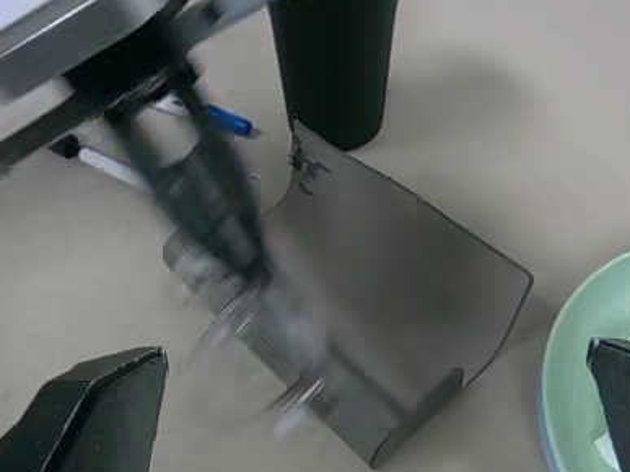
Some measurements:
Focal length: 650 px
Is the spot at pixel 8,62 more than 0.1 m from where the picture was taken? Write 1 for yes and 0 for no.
1
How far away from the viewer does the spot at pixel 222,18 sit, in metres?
About 0.226 m
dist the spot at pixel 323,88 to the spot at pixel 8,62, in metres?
About 0.242 m
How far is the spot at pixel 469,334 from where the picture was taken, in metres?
About 0.301 m
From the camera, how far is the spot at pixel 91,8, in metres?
About 0.130 m
